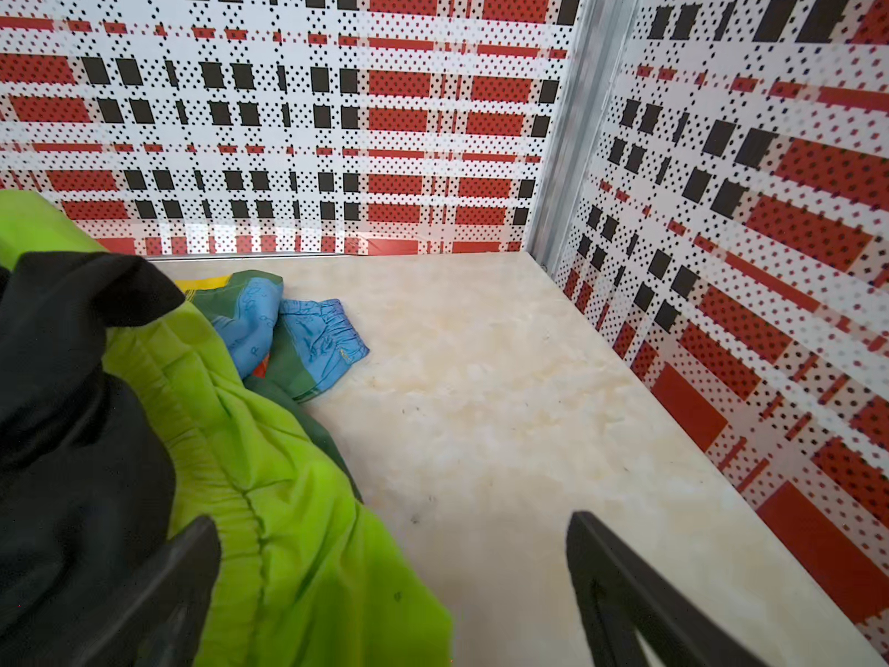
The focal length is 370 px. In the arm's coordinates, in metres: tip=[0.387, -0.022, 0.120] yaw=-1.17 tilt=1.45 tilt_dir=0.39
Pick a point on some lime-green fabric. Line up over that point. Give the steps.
Lime-green fabric: pixel (321, 598)
Going straight down, the gripper lands at: (384, 643)
Error right in the picture ≈ -0.023 m
Error up in the picture ≈ 0.010 m
Picture right, in the arm's axes = (cos(yaw), sin(yaw)) = (cos(-1.17), sin(-1.17)) = (0.390, -0.921)
Picture up, in the arm's axes = (-sin(yaw), cos(yaw)) = (0.921, 0.390)
Move = error right * picture right + error up * picture up = -0.023 * (0.390, -0.921) + 0.010 * (0.921, 0.390) = (0.000, 0.025) m
New position = tip + move = (0.387, -0.022) + (0.000, 0.025) = (0.387, 0.003) m
Length of the move = sqrt(0.000^2 + 0.025^2) = 0.025 m
Already lined up (within 0.02 m)? 0.025 >= 0.02, so no
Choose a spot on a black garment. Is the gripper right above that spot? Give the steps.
Black garment: pixel (18, 482)
Going straight down, the gripper lands at: (384, 643)
Error right in the picture ≈ -0.095 m
Error up in the picture ≈ 0.009 m
Picture right, in the arm's axes = (cos(yaw), sin(yaw)) = (cos(-1.17), sin(-1.17)) = (0.390, -0.921)
Picture up, in the arm's axes = (-sin(yaw), cos(yaw)) = (0.921, 0.390)
Move = error right * picture right + error up * picture up = -0.095 * (0.390, -0.921) + 0.009 * (0.921, 0.390) = (-0.029, 0.091) m
New position = tip + move = (0.387, -0.022) + (-0.029, 0.091) = (0.358, 0.069) m
Length of the move = sqrt((-0.029)^2 + 0.091^2) = 0.096 m
Lined up (within 0.02 m)? 0.096 >= 0.02, so no
